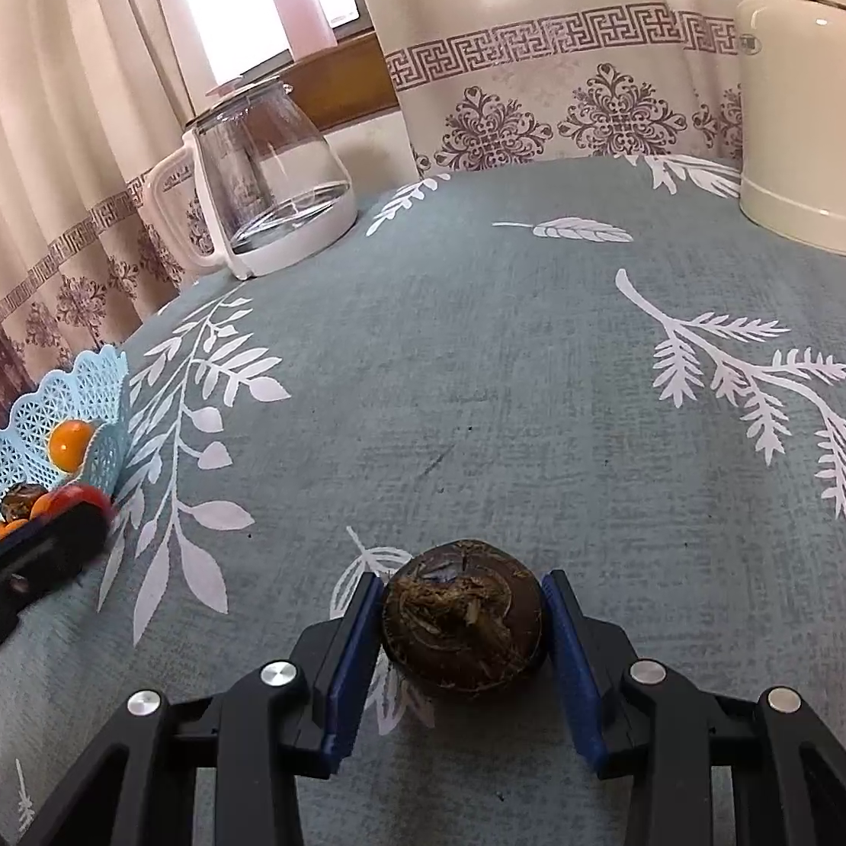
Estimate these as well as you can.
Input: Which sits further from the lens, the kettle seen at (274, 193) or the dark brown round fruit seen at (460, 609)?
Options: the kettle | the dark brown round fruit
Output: the kettle
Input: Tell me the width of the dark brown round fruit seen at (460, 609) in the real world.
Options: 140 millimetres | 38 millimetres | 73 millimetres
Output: 38 millimetres
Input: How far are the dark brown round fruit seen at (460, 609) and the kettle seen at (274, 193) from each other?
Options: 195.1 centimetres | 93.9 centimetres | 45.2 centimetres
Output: 45.2 centimetres
